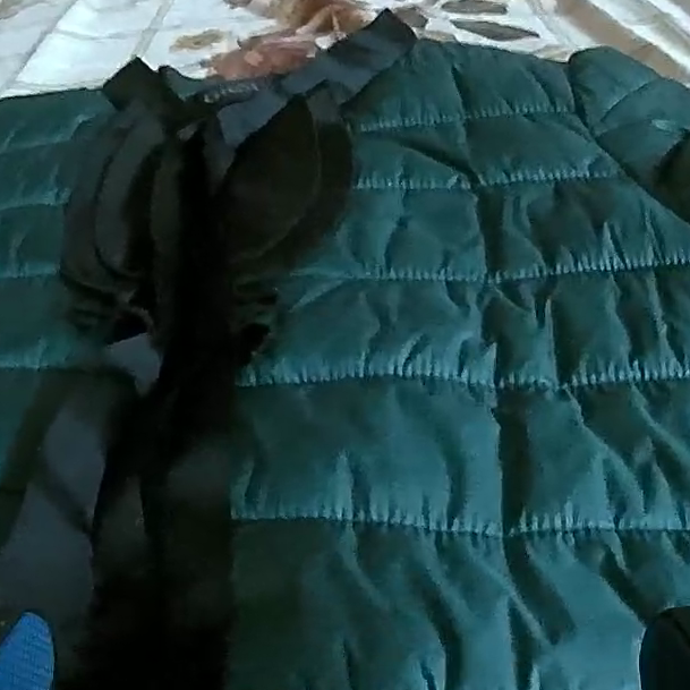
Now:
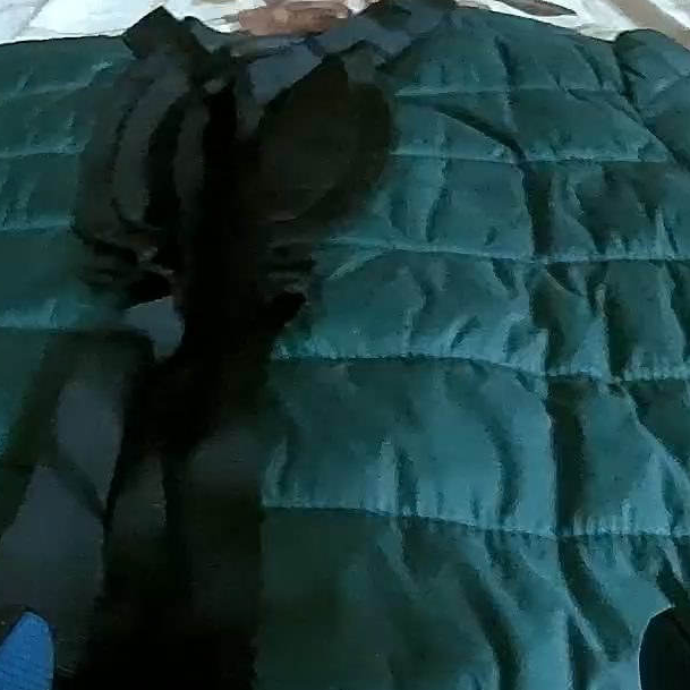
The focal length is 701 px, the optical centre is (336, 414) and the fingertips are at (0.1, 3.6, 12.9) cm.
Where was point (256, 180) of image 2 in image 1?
[226, 220]
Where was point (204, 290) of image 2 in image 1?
[180, 325]
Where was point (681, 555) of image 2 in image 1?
[624, 546]
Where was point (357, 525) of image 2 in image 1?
[316, 531]
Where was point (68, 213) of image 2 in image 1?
[55, 260]
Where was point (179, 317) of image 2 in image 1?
[156, 352]
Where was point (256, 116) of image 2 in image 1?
[227, 160]
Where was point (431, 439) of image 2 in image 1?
[384, 450]
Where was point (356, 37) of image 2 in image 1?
[319, 78]
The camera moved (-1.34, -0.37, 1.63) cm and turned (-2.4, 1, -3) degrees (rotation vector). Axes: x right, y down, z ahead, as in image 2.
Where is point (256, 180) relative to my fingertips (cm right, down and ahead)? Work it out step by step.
Match in image 1: (226, 220)
Lens distortion: small
Without the rotation = (226, 220) rotated by (2.4, -1, 3) degrees = (223, 181)
Disparity in x = 223 - 256 = -33 px
Pixels from centre = 223 - 336 = -113 px
Depth = (focal length × move right - pixels from centre × move ahead) / disparity = (701 × (-1.34) - (-113) × 1.63) / (-33) = (-939.34 - (-184.19)) / (-33) = -755.15 / (-33) = 22.9 cm
Right of the camera ≈ -2.7 cm
Down from the camera ≈ -8.0 cm
From the fingertips = (right, down, depth) - fingertips = (-2.7, -8.0, 22.9) - (0.1, 3.6, 12.9) = (-2.8, -11.6, 10.0) cm
Between the fingers? no
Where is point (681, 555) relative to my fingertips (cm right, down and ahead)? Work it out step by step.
Match in image 1: (624, 546)
Lens distortion: too large to triangulate
Estimated depth ≈ 14.6 cm
Right of the camera ≈ 8.0 cm
Down from the camera ≈ 3.3 cm
From the fingertips = (right, down, depth) - fingertips = (8.0, 3.3, 14.6) - (0.1, 3.6, 12.9) = (7.9, -0.3, 1.7) cm
Between the fingers? no
